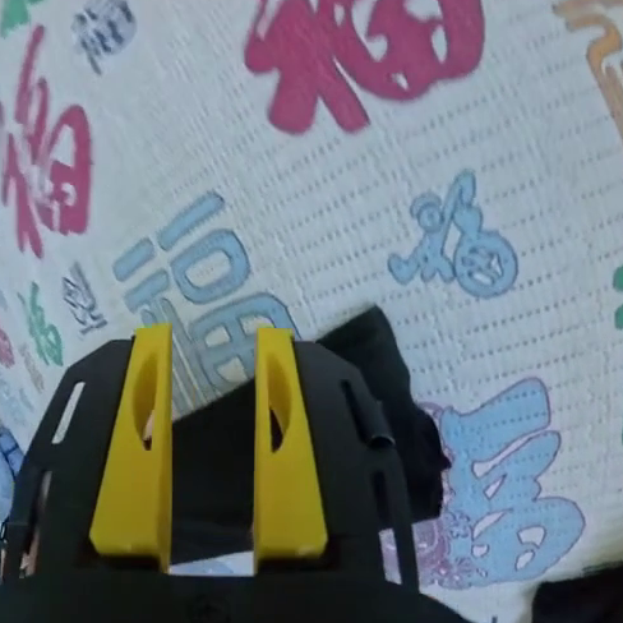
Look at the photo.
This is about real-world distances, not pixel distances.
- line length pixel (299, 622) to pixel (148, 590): 1 inch
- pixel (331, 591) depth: 2 inches
